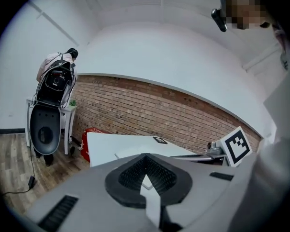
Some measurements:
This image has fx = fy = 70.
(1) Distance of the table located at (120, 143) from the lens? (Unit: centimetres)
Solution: 43.2 centimetres.
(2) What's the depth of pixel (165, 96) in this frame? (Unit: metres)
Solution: 0.984 metres.
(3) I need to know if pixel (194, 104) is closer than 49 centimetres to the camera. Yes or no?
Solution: No.
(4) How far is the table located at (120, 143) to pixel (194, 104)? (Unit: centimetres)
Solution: 106.5 centimetres.
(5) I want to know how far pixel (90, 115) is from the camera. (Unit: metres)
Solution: 1.106 metres.
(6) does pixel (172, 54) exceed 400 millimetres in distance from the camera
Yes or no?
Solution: Yes.
